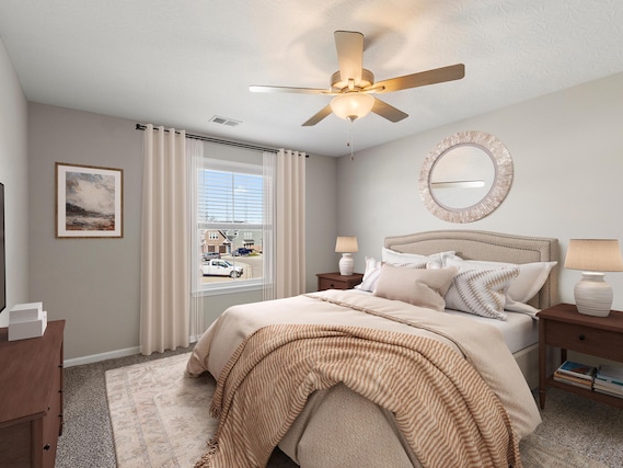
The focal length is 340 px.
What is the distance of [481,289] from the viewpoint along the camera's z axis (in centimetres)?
265

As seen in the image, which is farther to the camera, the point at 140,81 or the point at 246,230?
the point at 246,230

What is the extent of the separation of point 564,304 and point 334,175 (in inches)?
128

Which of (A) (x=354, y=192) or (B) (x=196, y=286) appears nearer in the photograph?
(B) (x=196, y=286)

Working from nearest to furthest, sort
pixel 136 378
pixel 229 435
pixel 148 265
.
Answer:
pixel 229 435, pixel 136 378, pixel 148 265

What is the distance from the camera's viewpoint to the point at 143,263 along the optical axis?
347 cm

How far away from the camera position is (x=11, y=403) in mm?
1125

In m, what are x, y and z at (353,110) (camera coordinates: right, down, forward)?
(0.26, -0.78, 2.12)

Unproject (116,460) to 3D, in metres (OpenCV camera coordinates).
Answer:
(-1.07, 1.24, 1.84)

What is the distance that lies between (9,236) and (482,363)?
302 centimetres

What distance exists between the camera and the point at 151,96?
287 cm

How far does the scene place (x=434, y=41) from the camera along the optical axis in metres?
2.06

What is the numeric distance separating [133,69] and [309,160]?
8.89 feet

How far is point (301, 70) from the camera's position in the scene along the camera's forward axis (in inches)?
94.8

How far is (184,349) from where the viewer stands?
3607mm

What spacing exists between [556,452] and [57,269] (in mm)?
4026

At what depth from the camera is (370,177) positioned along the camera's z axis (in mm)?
4519

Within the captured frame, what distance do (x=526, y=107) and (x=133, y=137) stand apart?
3.77 m

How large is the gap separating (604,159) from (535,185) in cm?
49

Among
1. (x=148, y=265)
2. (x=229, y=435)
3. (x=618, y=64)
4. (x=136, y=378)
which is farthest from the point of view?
(x=148, y=265)

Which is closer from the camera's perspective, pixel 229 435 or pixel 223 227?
pixel 229 435

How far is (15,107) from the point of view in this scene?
2481mm

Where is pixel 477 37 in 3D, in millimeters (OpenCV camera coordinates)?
(994, -1173, 2028)
